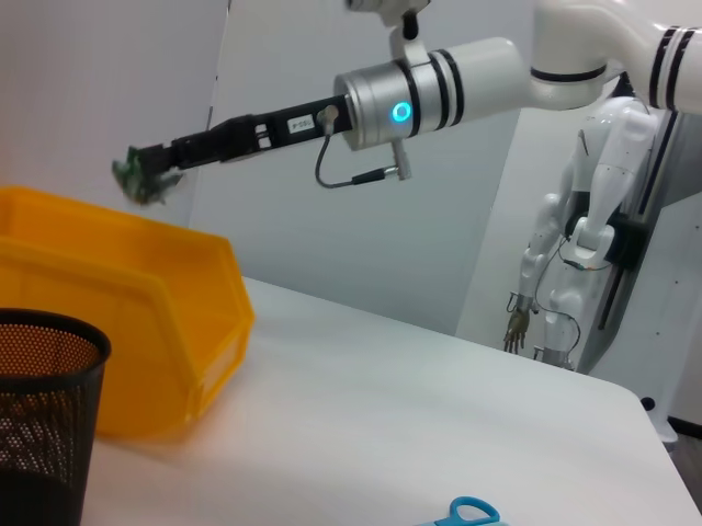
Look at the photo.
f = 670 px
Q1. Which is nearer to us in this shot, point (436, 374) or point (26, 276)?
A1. point (26, 276)

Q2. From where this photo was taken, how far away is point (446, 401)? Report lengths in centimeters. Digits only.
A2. 62.5

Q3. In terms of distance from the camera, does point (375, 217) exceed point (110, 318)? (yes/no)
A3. Yes.

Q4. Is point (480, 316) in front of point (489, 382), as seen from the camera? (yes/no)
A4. No.

